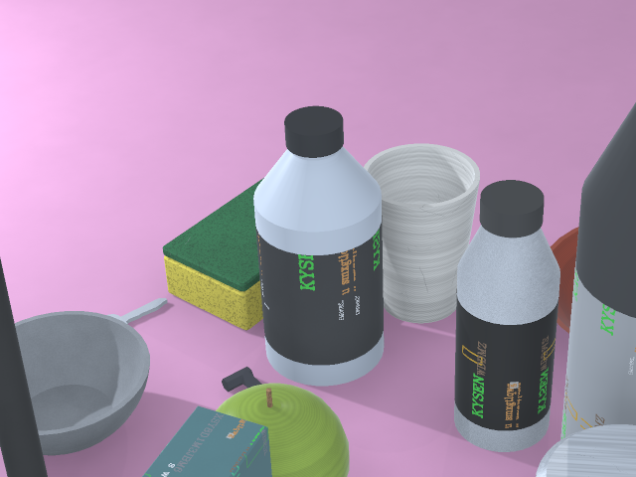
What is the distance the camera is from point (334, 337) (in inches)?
28.92

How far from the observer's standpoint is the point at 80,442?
690mm

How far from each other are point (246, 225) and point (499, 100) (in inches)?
10.57

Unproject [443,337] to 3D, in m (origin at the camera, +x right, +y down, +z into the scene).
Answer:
(0.072, 0.057, 0.784)

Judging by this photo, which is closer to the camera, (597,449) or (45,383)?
(597,449)

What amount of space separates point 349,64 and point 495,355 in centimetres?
43.9

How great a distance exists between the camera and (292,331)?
737 mm

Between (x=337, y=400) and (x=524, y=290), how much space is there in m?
0.144

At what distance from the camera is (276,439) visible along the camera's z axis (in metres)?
0.630

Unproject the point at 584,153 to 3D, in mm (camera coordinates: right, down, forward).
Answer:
(183, -58, 939)

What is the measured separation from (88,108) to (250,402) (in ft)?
1.425

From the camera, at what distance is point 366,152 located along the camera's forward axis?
95.2 centimetres

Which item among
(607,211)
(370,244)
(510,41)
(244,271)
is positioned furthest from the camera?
(510,41)

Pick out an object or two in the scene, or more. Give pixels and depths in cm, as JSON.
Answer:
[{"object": "bowl", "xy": [81, 376], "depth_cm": 75.8}, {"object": "cup", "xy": [423, 230], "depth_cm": 74.7}]

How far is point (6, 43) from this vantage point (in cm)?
111.3

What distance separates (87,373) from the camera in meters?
0.758

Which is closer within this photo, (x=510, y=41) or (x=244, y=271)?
(x=244, y=271)

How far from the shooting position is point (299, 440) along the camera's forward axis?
0.631 metres
